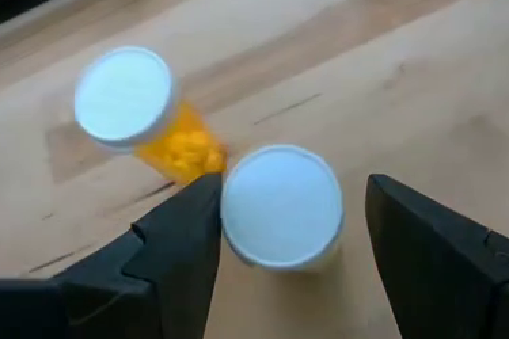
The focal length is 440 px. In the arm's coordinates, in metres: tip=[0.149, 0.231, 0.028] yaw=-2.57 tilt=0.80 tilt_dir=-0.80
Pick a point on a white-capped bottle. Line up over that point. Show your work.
White-capped bottle: pixel (281, 206)
Spot straight below the gripper: (302, 195)
Offset right in the image ≈ -0.003 m
Offset up in the image ≈ -0.006 m
Image right, in the arm's axes = (cos(yaw), sin(yaw)) = (cos(-2.57), sin(-2.57)) = (-0.841, -0.541)
Image up, in the arm's axes = (-sin(yaw), cos(yaw)) = (0.541, -0.841)
Move = offset right × image right + offset up × image up = -0.003 × (-0.841, -0.541) + (-0.006) × (0.541, -0.841) = (-0.001, 0.007) m
Target = tip + move = (0.149, 0.231) + (-0.001, 0.007) = (0.148, 0.238) m
Distance to move = √((-0.001)² + 0.007²) = 0.007 m
Lined up already (within 0.02 m)? 0.007 < 0.02, so yes
